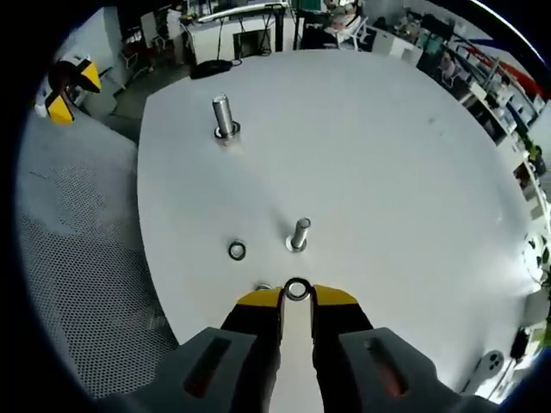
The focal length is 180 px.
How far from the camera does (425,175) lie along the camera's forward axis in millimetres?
223

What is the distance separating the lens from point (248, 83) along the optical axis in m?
0.300

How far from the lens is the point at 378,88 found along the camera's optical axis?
336 millimetres

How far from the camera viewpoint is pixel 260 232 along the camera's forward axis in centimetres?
17.4

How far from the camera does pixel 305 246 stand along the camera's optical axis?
167 millimetres

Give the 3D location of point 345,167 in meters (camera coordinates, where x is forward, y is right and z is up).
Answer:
(0.214, 0.068, 0.049)

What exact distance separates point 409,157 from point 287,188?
201 mm

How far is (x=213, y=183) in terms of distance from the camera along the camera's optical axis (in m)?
0.194

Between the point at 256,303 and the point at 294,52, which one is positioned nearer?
the point at 256,303

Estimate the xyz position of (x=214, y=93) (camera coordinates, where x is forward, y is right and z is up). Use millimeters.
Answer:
(284, -147, 222)

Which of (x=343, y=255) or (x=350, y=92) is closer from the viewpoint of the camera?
(x=343, y=255)

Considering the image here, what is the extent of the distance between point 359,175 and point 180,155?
23.9 centimetres

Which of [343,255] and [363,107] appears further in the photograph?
[363,107]

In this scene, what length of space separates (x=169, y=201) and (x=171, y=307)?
0.120 meters

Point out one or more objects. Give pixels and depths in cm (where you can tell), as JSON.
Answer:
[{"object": "ridged threaded stud", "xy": [297, 232], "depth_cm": 12.8}, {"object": "ring-shaped metal washer", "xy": [297, 289]}, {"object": "smooth white table", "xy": [388, 146], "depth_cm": 24.0}]

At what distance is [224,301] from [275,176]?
14.1cm

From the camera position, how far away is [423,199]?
0.668 ft

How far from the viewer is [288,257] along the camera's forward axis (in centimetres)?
16.5
